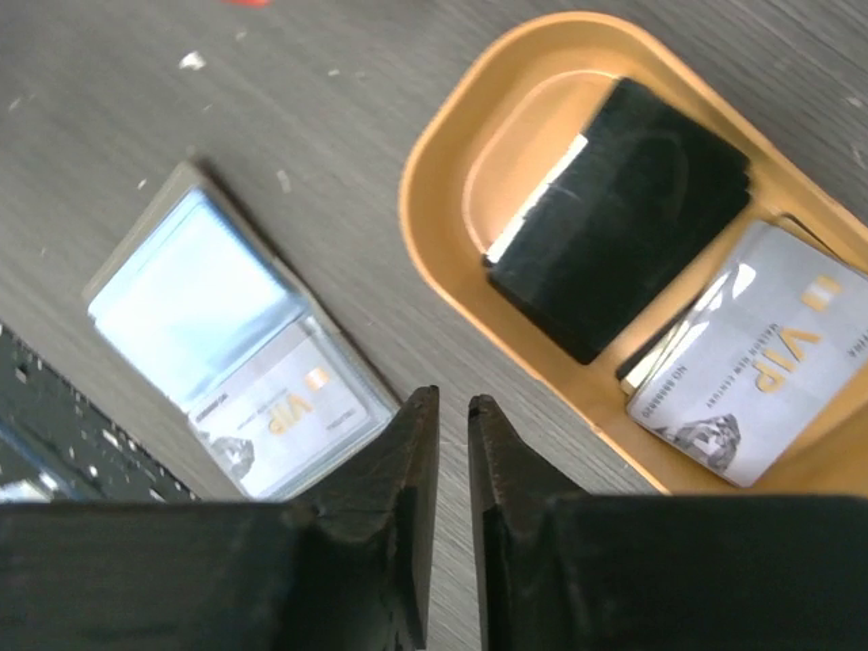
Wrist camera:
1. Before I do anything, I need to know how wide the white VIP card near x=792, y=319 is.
Roughly 2.3 inches.
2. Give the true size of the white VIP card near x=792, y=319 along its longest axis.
Roughly 3.4 inches.
